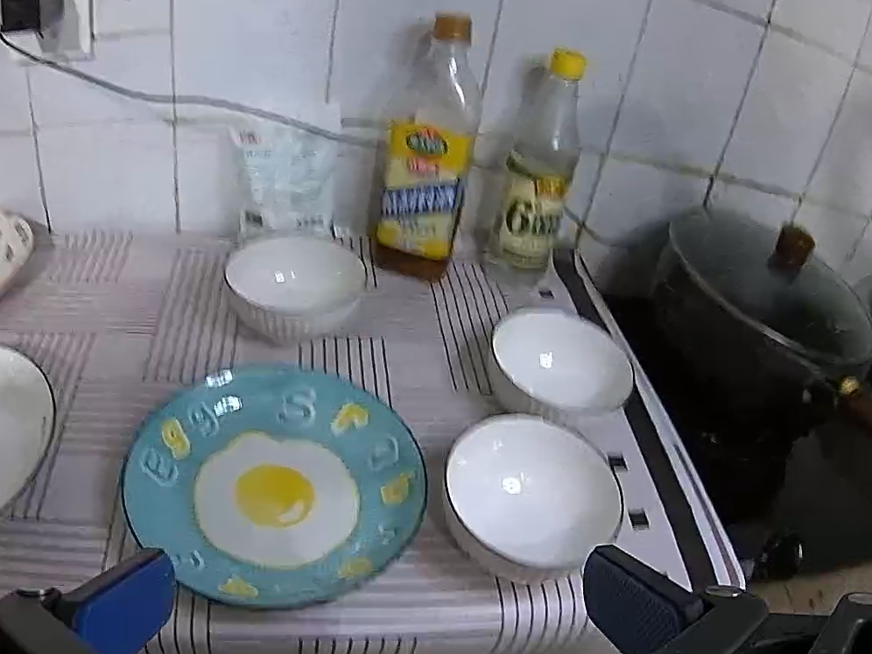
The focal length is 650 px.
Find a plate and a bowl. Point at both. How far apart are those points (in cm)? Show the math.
Plate: at (277, 481), depth ≈ 43.6 cm
Bowl: at (534, 497), depth ≈ 44.7 cm
Gap in the image plane ≈ 18.0 cm
Depth gap = 44.7 - 43.6 = 1.1 cm
Straight-line distance = √(gap in the image plane² + depth gap²) = √(18.0² + 1.1²) = 18.0 cm
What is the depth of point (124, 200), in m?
0.633
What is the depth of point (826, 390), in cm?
51.2
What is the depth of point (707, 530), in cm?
46.3
